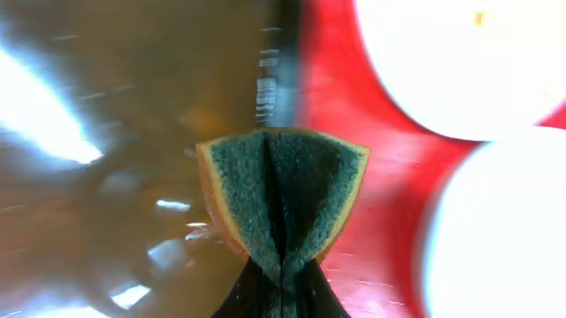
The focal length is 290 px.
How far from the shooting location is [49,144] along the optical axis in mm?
132

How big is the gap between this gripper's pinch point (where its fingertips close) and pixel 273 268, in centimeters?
2.2

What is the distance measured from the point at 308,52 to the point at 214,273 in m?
0.135

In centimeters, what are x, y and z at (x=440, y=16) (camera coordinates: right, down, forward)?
(9.6, -8.8, 17.4)

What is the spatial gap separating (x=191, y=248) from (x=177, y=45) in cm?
10.6

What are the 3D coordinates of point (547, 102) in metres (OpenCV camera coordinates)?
(0.192, -0.042, 0.207)

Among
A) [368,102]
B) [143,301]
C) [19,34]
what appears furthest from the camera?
[368,102]

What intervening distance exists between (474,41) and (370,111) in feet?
0.277

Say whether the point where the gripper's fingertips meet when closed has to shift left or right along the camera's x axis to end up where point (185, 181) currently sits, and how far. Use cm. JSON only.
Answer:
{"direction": "left", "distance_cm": 5.1}

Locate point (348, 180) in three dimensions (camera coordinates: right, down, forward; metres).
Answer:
(0.017, 0.005, 0.076)

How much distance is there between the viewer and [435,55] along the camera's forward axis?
0.582 feet

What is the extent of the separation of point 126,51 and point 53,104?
41 mm

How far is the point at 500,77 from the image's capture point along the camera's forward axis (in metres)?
0.195

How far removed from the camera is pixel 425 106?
17.8 centimetres

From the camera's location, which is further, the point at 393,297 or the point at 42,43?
the point at 393,297

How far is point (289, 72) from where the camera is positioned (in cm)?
16.2

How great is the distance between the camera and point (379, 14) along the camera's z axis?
0.163 m

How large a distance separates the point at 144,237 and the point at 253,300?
10.8 cm

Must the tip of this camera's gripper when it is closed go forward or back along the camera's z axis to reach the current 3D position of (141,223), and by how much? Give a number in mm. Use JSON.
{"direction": "forward", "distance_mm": 50}

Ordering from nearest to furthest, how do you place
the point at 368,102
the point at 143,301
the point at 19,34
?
1. the point at 19,34
2. the point at 143,301
3. the point at 368,102

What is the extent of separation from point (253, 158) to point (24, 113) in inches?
4.72

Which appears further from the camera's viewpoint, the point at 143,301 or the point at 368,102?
the point at 368,102

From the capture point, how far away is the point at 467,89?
18.8 cm

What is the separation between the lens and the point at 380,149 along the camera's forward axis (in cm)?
18.3

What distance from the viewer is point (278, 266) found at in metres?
0.075

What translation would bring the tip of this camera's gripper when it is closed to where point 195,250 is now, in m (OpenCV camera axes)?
(-0.047, 0.015, 0.059)

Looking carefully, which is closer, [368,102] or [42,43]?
[42,43]
